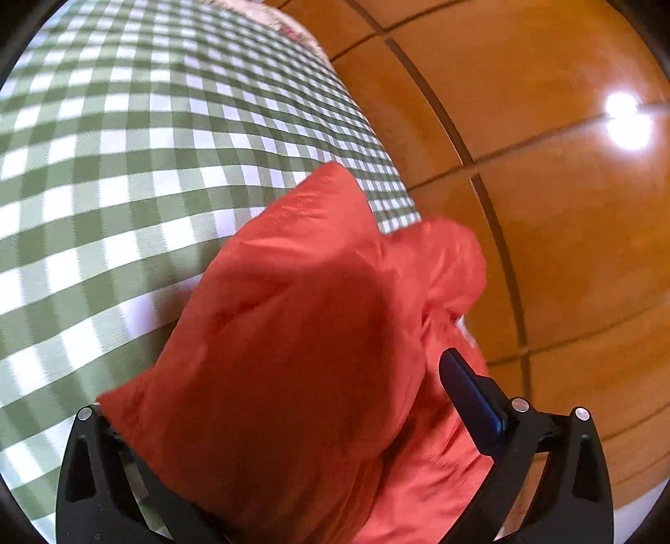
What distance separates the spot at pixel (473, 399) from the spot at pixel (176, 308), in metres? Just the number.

0.134

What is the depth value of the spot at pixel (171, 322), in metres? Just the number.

0.104

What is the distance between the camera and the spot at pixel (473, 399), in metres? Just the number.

0.078

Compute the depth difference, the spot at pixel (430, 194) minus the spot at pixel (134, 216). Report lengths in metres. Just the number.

0.348

